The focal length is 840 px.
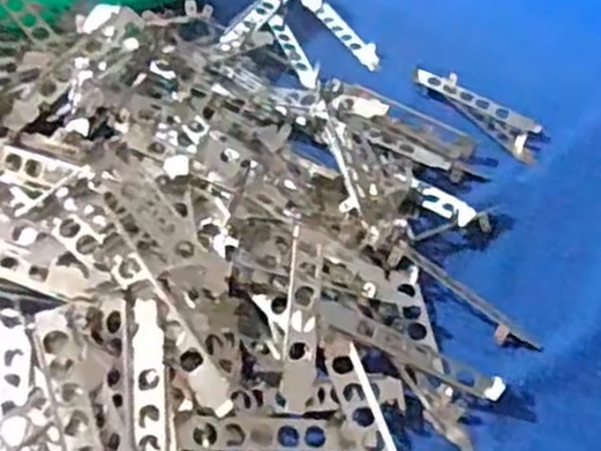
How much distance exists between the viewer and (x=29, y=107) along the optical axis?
629 mm

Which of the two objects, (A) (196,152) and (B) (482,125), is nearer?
(A) (196,152)

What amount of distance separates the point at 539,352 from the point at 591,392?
4.0 cm

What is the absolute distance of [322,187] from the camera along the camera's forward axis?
1.923 ft

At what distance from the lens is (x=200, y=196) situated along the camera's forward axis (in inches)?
22.21

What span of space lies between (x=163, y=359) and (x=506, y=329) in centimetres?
21.7

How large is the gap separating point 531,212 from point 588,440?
19.1 centimetres

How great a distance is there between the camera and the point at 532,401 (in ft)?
1.680

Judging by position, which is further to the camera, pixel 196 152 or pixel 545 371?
pixel 196 152

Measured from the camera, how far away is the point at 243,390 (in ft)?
1.583

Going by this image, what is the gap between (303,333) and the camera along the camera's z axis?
501mm

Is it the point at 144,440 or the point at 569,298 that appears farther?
the point at 569,298

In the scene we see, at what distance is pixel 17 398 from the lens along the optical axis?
0.456 meters

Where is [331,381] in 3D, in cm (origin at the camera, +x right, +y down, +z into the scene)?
(1.8, 8.9, 48.9)

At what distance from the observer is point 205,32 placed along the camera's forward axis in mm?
714

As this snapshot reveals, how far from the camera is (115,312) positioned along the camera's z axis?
48.1 cm

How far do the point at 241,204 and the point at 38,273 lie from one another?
13.0cm

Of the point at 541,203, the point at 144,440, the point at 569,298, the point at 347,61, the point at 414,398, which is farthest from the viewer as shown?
the point at 347,61

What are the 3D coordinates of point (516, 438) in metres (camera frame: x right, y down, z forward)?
(0.127, 0.125, 0.492)

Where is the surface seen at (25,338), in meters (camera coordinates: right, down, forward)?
(-0.151, 0.062, 0.481)

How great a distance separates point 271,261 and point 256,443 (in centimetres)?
11.6

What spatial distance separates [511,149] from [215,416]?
1.185 ft

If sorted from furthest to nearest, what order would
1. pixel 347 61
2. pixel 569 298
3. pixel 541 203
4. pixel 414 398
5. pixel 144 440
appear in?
pixel 347 61 → pixel 541 203 → pixel 569 298 → pixel 414 398 → pixel 144 440
